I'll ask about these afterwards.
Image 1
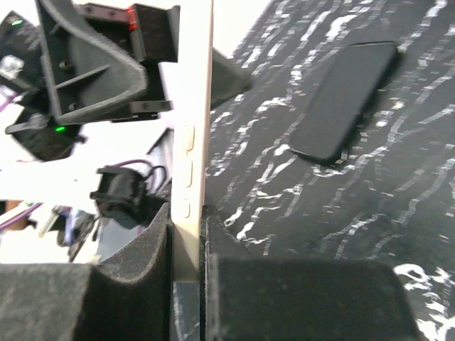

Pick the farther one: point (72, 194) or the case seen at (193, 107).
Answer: point (72, 194)
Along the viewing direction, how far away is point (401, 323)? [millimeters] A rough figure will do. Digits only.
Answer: 31
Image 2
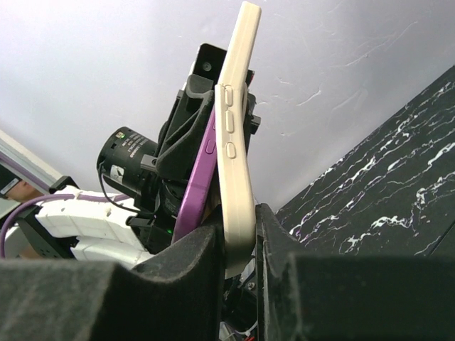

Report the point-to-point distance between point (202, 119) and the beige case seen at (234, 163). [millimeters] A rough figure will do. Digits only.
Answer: 61
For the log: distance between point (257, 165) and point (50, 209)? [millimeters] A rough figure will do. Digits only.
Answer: 418
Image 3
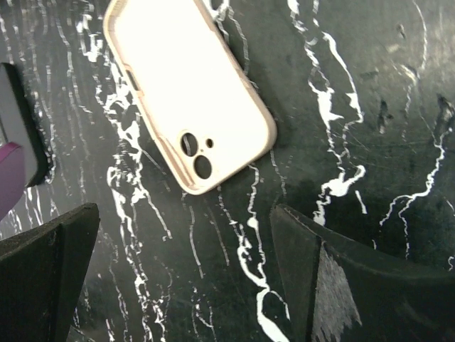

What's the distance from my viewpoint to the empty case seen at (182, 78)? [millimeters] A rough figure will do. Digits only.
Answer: 197
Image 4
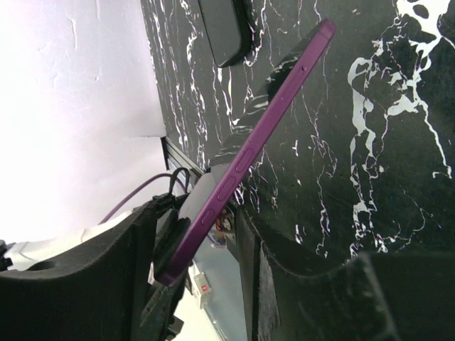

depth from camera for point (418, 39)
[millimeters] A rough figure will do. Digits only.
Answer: 167
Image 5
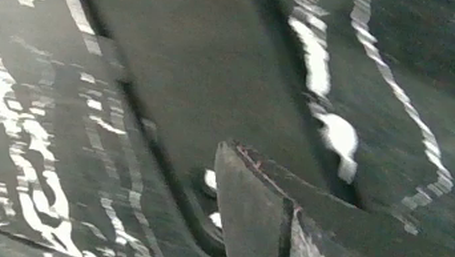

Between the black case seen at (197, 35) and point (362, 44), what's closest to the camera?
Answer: point (362, 44)
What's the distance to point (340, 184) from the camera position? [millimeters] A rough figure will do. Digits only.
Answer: 217
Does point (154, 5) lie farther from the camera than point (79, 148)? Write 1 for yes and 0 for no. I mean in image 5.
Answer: 0
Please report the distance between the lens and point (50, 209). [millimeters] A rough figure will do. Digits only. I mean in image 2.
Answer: 448
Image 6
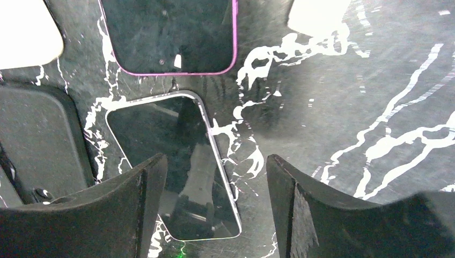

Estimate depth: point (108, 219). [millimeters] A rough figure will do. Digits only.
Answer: 76
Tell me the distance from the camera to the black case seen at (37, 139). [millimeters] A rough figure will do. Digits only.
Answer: 187
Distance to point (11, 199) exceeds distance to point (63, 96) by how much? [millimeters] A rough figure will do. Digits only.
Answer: 77
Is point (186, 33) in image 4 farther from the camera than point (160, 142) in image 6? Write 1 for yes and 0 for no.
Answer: 1
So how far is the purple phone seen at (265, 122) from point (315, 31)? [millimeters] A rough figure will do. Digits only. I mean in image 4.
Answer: 51
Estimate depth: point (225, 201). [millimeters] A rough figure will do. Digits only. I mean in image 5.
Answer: 142
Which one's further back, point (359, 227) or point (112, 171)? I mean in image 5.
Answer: point (112, 171)
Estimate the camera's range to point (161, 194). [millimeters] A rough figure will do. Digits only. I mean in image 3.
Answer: 235
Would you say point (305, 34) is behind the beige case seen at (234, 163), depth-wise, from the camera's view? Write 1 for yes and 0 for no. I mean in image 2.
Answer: 1
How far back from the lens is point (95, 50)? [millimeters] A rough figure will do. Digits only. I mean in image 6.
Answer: 144
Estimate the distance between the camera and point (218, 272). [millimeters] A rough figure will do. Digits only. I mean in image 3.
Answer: 214
